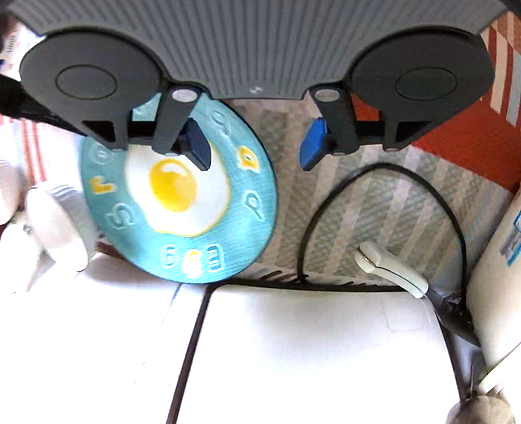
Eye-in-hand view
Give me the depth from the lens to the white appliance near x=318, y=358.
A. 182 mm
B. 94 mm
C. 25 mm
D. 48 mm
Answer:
A. 182 mm
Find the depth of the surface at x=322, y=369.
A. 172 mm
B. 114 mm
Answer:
A. 172 mm
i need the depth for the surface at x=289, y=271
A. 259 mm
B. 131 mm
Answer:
A. 259 mm
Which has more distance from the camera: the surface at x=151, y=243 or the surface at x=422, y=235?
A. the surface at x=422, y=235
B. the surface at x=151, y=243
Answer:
B. the surface at x=151, y=243
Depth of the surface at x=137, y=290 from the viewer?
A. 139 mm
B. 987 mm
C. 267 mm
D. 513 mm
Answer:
C. 267 mm
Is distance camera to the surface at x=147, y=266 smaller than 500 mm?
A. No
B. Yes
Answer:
B. Yes
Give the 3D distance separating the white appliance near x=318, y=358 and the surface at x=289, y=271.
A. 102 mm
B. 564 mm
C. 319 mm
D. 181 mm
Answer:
A. 102 mm
